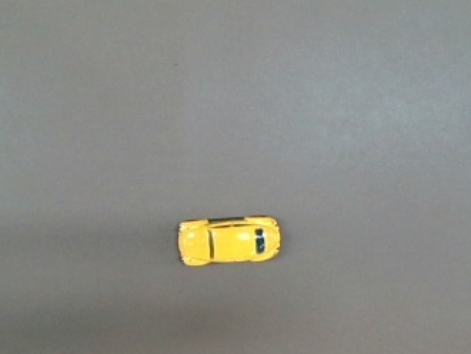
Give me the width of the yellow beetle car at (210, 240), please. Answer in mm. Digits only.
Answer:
43
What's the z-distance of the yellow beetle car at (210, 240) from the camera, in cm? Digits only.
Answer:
55
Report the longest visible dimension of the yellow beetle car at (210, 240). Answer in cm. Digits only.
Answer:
10
